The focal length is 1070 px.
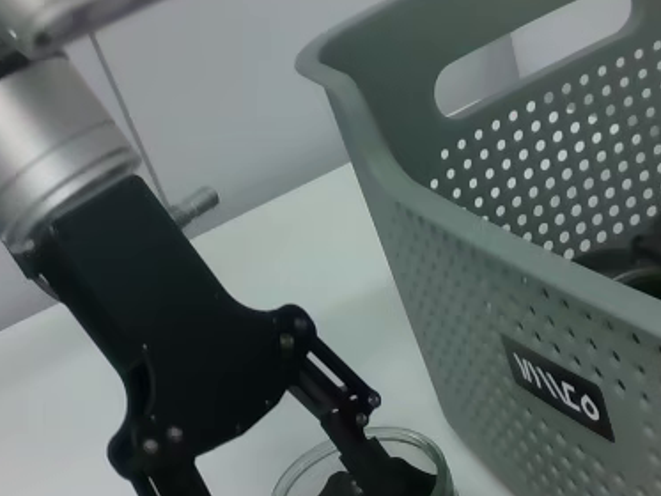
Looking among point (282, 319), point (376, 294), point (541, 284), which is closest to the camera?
point (541, 284)

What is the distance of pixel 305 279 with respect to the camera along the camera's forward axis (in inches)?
27.18

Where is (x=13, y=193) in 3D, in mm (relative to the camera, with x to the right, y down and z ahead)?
(-101, -17, 342)

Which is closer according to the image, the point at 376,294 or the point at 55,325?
the point at 376,294

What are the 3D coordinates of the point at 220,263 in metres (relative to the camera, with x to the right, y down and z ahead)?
(-0.077, 0.011, 0.755)

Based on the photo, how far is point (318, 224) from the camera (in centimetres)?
75.8

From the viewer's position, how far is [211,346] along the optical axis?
1.182 feet

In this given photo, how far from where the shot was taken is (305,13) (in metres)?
0.84

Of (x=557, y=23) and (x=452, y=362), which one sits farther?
(x=557, y=23)

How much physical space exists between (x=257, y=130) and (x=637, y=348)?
59.1cm

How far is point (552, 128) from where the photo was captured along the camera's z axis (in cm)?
52.8

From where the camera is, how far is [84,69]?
790mm

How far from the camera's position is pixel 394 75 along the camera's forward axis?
0.48 meters

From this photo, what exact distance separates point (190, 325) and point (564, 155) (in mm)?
253

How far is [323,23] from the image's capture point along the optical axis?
2.771ft

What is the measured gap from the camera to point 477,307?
1.256 ft

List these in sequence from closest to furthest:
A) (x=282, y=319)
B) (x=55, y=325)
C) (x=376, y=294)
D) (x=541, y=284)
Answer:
(x=541, y=284) < (x=282, y=319) < (x=376, y=294) < (x=55, y=325)

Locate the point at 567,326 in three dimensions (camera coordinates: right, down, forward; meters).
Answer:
(0.071, 0.024, 0.321)

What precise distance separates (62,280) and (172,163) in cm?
49.5

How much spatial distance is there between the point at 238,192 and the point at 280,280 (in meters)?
0.18

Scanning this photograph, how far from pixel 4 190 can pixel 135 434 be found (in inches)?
3.55

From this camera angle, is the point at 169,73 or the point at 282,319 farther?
the point at 169,73

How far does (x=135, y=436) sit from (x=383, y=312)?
0.937ft
